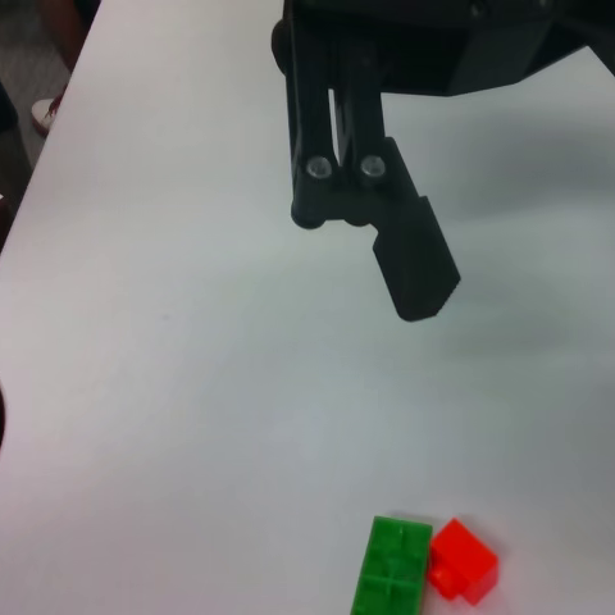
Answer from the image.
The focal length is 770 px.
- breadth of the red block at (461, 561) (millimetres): 20
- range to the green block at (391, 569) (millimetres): 202
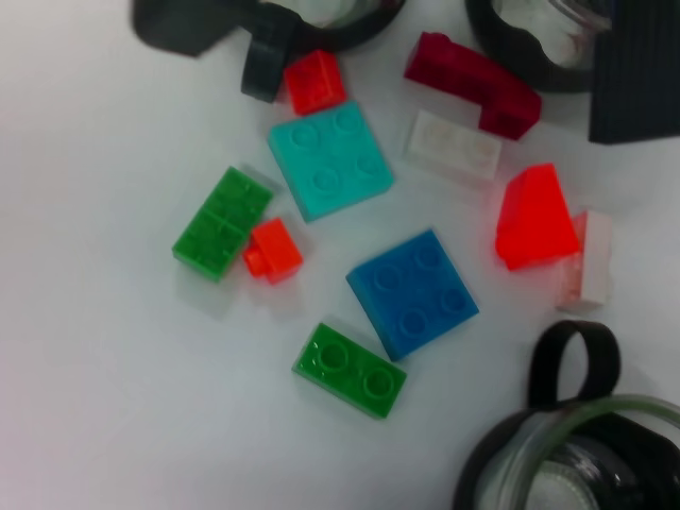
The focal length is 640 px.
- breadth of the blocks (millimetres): 33
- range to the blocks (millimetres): 205
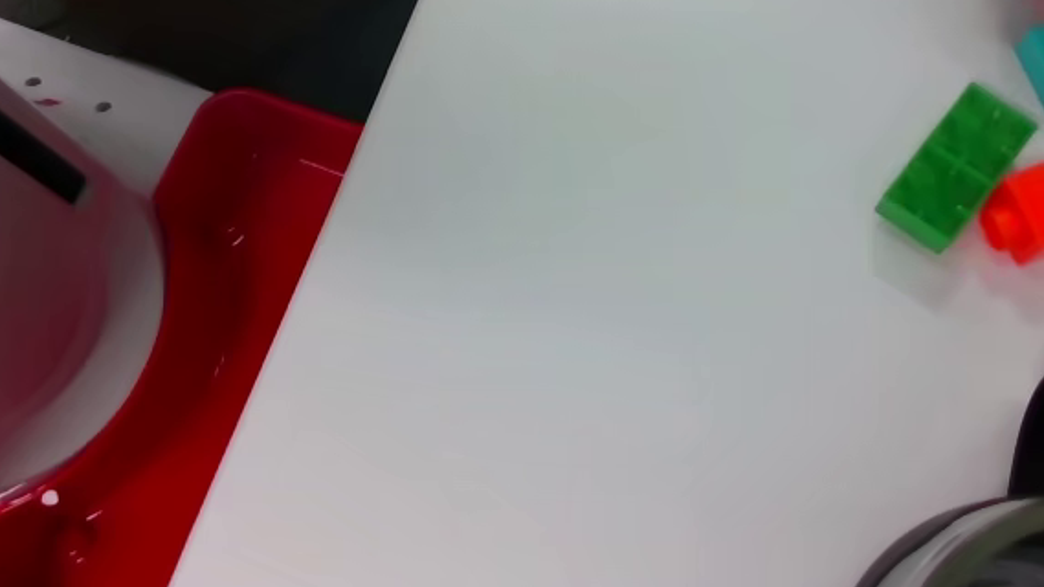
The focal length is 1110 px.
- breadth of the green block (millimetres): 16
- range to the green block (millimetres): 227
